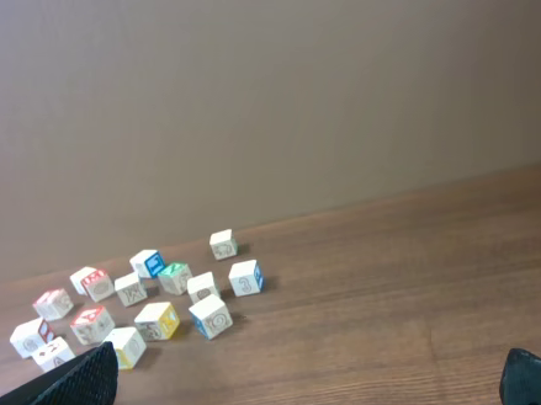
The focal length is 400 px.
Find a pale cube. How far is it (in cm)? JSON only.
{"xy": [54, 355], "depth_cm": 40.2}
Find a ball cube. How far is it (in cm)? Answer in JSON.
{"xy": [32, 334], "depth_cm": 45.7}
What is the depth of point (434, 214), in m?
0.530
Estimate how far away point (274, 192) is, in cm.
62.4
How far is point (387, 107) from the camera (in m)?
0.567
